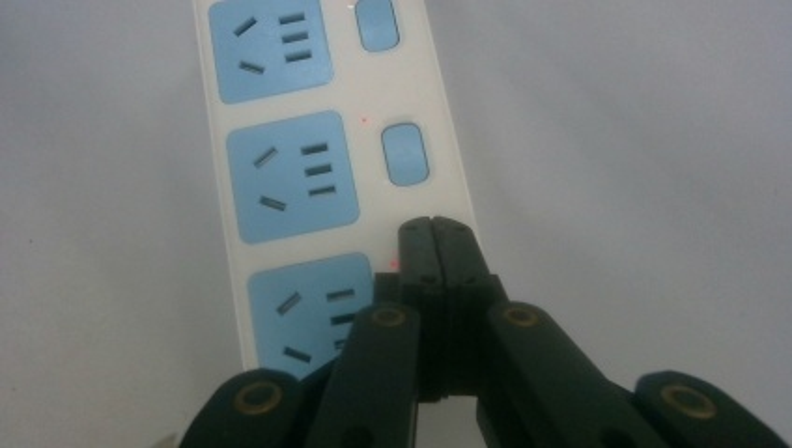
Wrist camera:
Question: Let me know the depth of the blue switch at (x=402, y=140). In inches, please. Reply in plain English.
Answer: The camera is 5 in from the blue switch at (x=402, y=140).

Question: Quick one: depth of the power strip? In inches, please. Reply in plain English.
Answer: Depth: 5 in.

